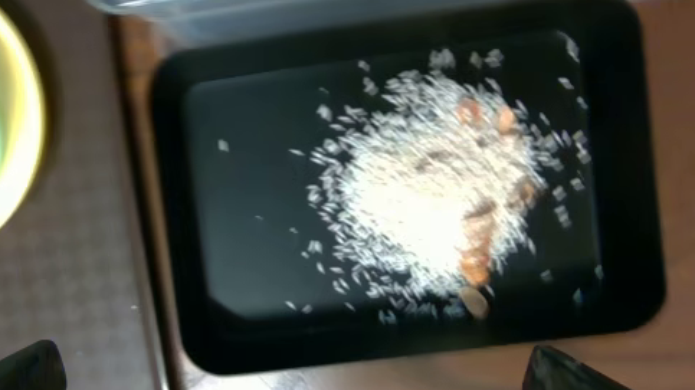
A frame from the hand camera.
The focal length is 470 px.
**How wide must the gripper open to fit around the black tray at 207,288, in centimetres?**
27.3 centimetres

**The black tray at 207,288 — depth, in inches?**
12.0 inches

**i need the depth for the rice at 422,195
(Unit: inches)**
11.5 inches

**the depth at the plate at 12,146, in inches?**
12.0 inches

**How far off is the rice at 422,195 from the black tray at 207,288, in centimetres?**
15.0 centimetres

